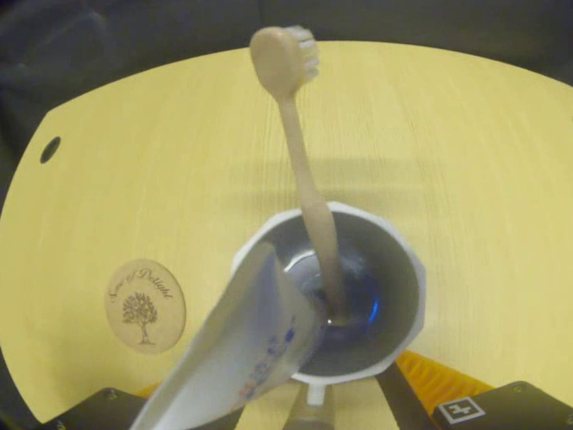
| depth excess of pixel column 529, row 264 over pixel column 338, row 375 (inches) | 3.0 |
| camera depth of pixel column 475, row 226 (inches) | 7.2 |
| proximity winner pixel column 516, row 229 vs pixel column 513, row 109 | pixel column 516, row 229 |
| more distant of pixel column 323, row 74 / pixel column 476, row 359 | pixel column 323, row 74 |
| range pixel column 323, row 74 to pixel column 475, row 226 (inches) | 9.5 |
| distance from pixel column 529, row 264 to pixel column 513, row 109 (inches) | 8.7 |
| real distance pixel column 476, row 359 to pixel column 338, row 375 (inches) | 6.0 |
